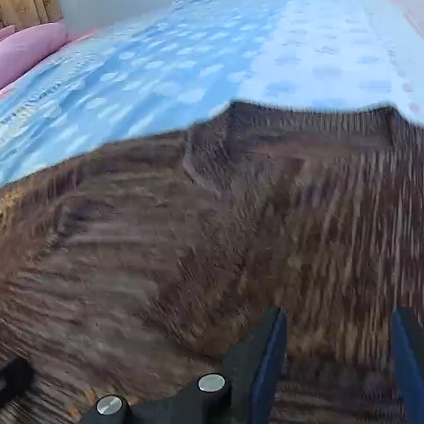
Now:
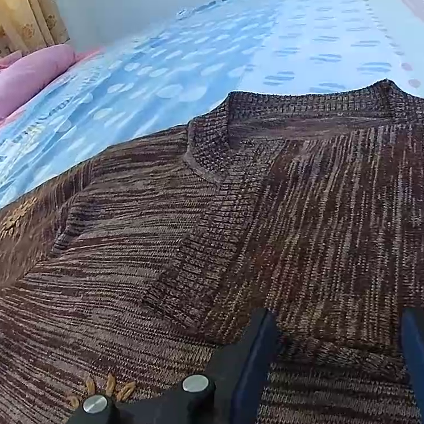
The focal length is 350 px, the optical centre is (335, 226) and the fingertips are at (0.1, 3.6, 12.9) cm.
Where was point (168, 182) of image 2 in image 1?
[167, 190]
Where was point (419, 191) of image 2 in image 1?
[417, 223]
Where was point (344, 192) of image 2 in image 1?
[345, 218]
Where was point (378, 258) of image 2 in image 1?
[377, 285]
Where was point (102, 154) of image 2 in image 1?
[97, 151]
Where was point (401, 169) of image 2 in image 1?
[401, 200]
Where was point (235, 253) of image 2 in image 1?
[238, 274]
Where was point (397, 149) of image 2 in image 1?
[397, 179]
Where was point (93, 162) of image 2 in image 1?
[88, 159]
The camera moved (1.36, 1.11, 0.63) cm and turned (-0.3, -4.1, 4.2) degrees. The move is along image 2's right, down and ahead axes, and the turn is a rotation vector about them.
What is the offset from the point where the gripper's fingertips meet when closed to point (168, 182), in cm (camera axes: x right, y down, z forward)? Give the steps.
In image 1: (167, 190)
Lens distortion: large, but it mostly cancels out here
Corrected for the turn = (167, 190) rotated by (0.3, 4.1, -4.2) degrees = (195, 200)
Parallax in x = 195 − 168 = 27 px
Pixels from centre = 195 − 335 = -140 px
Depth = (focal length × move right − pixels from centre × move ahead) / parallax = (350 × 1.36 − (-140) × 0.63) / 27 = (476 − (-88.2)) / 27 = 564.2 / 27 = 20.9 cm
Right of the camera ≈ -11.0 cm
Down from the camera ≈ -2.9 cm
From the fingertips = (right, down, depth) − fingertips = (-11.0, -2.9, 20.9) − (0.1, 3.6, 12.9) = (-11.1, -6.5, 8.0) cm
Would the fingertips close on that exact spot? no
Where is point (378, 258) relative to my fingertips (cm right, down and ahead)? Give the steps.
In image 1: (377, 285)
Lens distortion: small
Corrected for the turn = (377, 285) rotated by (0.3, 4.1, -4.2) degrees = (407, 280)
Parallax in x = 407 − 378 = 29 px
Pixels from centre = 407 − 335 = 72 px
Depth = (focal length × move right − pixels from centre × move ahead) / parallax = (350 × 1.36 − 72 × 0.63) / 29 = (476 − 45.36) / 29 = 430.64 / 29 = 14.8 cm
Right of the camera = (x − centre x) × depth / focal length = (378 − 335) × 14.8 / 350 = 1.8 cm
Down from the camera = (y − centre y) × depth / focal length = (258 − 226) × 14.8 / 350 = 1.4 cm
From the fingertips = (right, down, depth) − fingertips = (1.8, 1.4, 14.8) − (0.1, 3.6, 12.9) = (1.7, -2.2, 1.9) cm
Would the fingertips close on that exact spot? no
